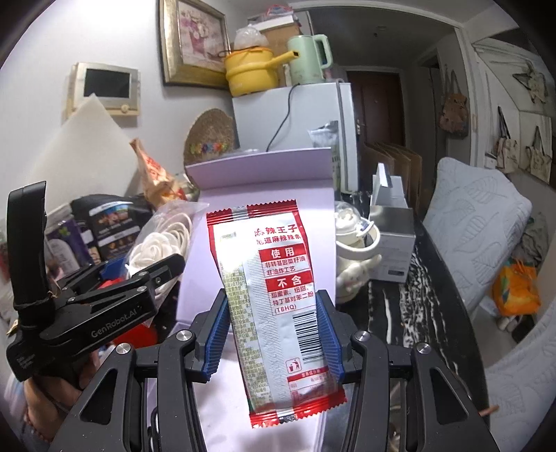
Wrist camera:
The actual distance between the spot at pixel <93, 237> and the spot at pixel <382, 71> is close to 4.0m.
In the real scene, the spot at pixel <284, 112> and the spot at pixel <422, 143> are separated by 2.8m, point to point.
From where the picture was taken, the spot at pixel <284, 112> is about 0.8m away.
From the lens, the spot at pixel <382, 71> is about 2.3m away.
